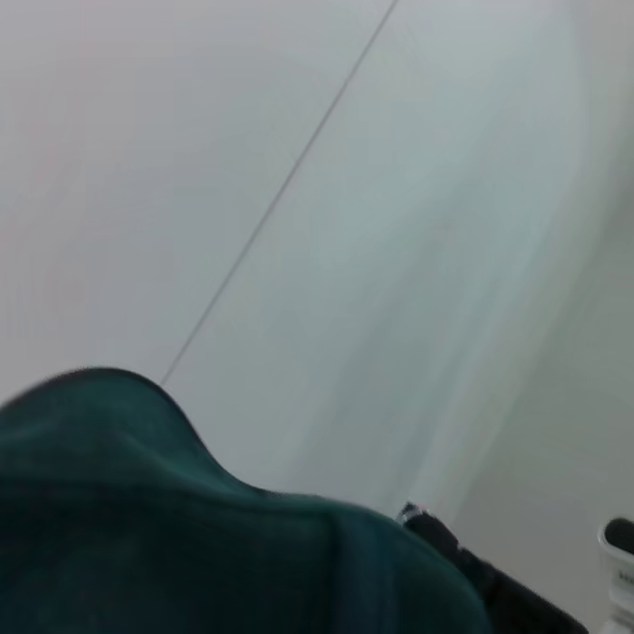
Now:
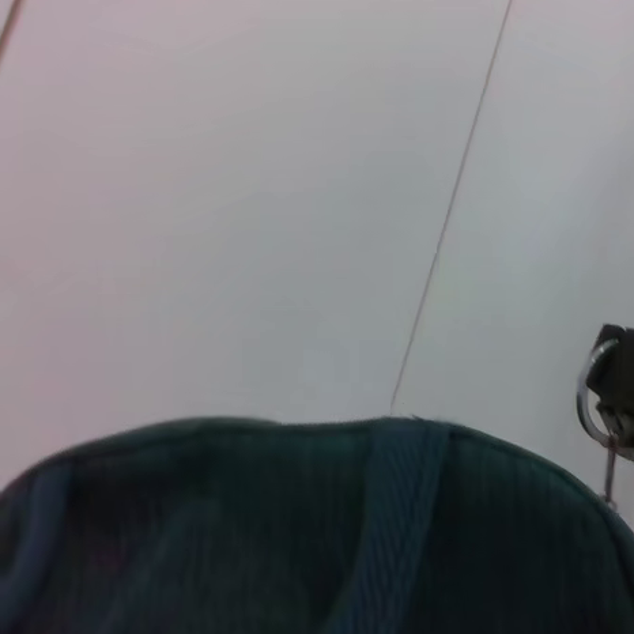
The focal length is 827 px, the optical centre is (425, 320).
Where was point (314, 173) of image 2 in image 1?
[133, 129]
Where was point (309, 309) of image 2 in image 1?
[96, 258]
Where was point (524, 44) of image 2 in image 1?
[370, 66]
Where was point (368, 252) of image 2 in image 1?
[171, 218]
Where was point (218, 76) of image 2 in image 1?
[54, 11]
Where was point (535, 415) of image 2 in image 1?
[304, 410]
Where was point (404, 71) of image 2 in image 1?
[247, 58]
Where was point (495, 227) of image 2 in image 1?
[305, 226]
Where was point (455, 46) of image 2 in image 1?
[302, 49]
